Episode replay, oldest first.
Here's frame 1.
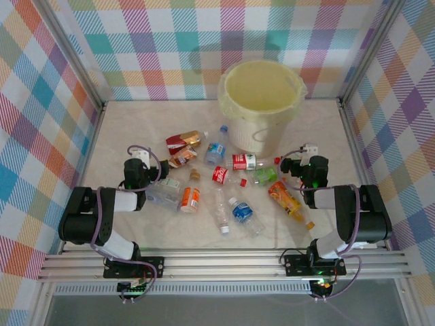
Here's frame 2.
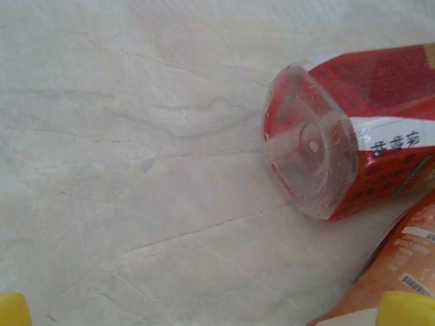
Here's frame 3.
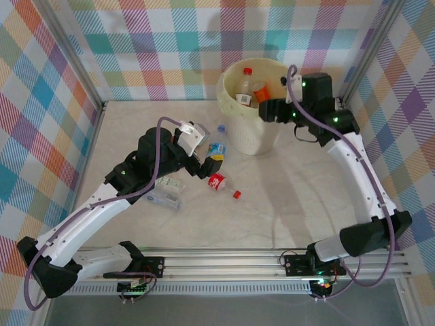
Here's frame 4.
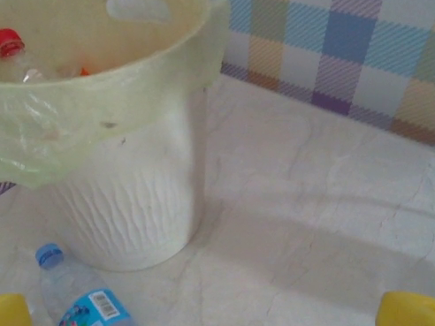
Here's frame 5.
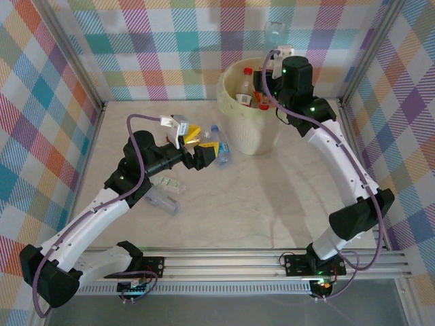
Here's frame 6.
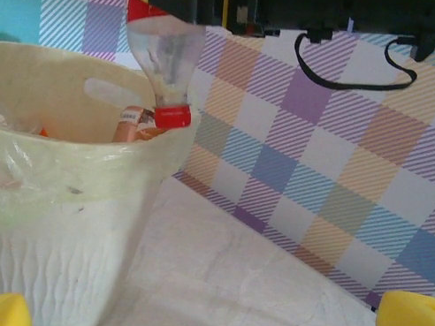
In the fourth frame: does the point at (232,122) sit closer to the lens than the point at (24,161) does No
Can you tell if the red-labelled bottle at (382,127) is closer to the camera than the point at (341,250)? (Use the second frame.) Yes
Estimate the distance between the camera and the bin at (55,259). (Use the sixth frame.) The camera is 318 mm from the bin at (55,259).
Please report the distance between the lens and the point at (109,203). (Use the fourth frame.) It's about 347 mm away.
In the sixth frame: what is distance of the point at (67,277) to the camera The camera is 341 mm from the point at (67,277).
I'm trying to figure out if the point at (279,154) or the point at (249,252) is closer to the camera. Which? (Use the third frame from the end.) The point at (249,252) is the nearer one.
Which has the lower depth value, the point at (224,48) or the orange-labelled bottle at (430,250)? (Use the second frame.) The orange-labelled bottle at (430,250), I think.
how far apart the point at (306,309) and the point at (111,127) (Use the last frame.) About 454 mm.
